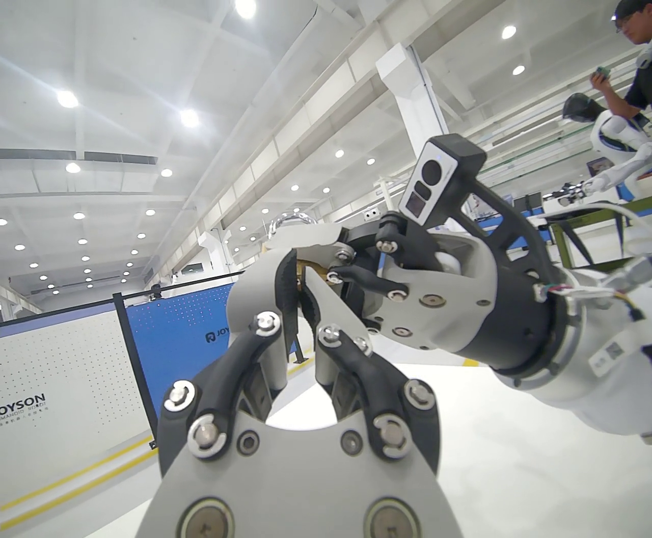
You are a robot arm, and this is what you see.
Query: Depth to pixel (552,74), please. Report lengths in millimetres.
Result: Roughly 6158 millimetres.
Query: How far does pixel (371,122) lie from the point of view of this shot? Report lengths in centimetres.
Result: Roughly 785.1 centimetres.
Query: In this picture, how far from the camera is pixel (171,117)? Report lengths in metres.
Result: Roughly 7.593 metres.
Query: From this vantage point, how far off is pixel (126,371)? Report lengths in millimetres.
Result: Roughly 1723 millimetres.
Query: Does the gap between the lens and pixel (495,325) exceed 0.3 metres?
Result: No.
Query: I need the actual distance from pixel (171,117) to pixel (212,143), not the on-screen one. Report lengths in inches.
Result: Roughly 77.6 inches.
